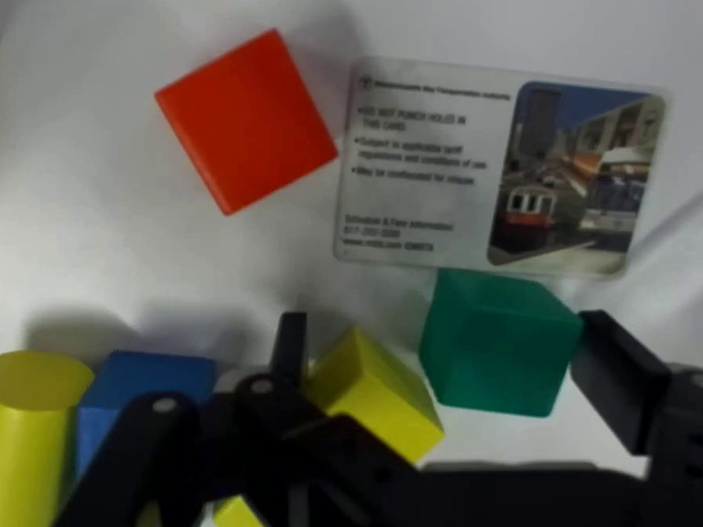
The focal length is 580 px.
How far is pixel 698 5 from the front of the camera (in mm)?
145

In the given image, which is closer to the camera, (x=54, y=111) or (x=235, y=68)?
(x=235, y=68)

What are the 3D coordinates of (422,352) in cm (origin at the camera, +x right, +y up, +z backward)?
(2.0, -2.6, -16.6)

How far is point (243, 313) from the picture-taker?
6.41 inches

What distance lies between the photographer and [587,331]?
0.155 m

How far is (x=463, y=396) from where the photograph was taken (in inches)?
5.68

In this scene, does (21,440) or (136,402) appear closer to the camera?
(136,402)

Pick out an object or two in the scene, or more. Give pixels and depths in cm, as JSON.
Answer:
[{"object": "blue block", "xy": [144, 375], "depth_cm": 15.2}, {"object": "red cube", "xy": [247, 124], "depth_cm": 11.8}, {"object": "yellow cube", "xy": [375, 398], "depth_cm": 14.3}, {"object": "card", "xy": [497, 167], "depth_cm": 15.5}, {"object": "green cube", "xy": [501, 344], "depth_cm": 14.1}, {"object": "yellow cylinder", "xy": [18, 447], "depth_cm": 13.7}]

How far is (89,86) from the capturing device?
0.139 m

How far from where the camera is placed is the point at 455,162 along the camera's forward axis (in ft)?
0.503

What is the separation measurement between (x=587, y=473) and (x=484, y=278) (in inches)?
2.83

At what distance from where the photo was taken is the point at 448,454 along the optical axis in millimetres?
185

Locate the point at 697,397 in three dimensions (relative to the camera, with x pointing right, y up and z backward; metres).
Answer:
(0.067, -0.026, -0.114)

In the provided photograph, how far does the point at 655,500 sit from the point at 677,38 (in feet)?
0.394

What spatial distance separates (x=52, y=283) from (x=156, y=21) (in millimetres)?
75

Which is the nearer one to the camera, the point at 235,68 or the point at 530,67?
the point at 235,68

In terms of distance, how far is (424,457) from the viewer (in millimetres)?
184

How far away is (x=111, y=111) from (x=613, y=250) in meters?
0.141
